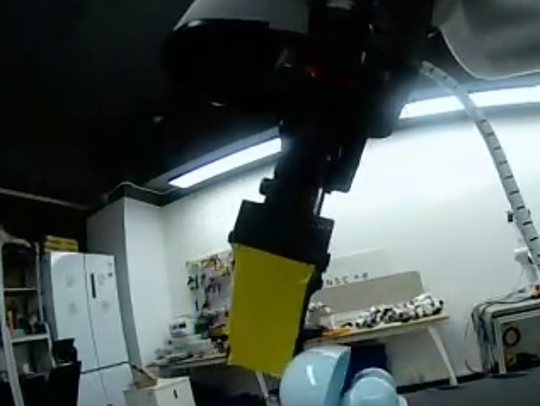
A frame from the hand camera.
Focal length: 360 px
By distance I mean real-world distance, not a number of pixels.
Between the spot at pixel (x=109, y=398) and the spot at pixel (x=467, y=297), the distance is 337.3 cm.
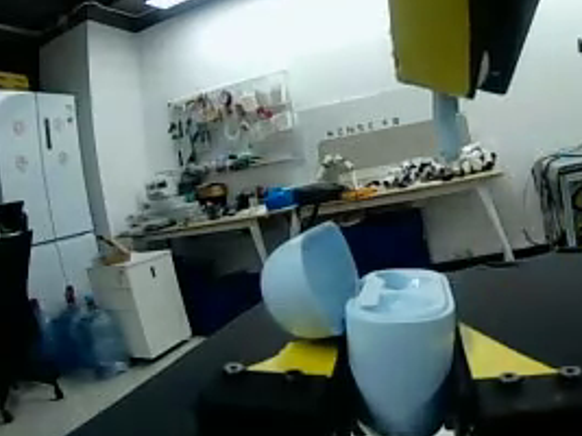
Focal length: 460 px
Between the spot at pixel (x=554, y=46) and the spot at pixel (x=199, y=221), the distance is 273.3 cm.
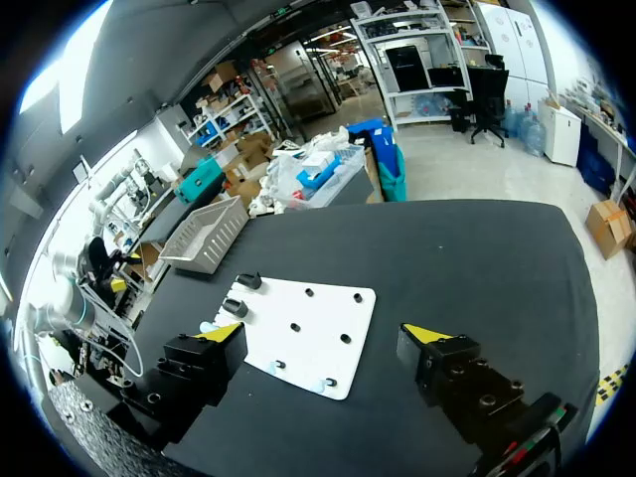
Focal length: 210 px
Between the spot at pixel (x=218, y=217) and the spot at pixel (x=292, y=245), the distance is 41.4 cm.
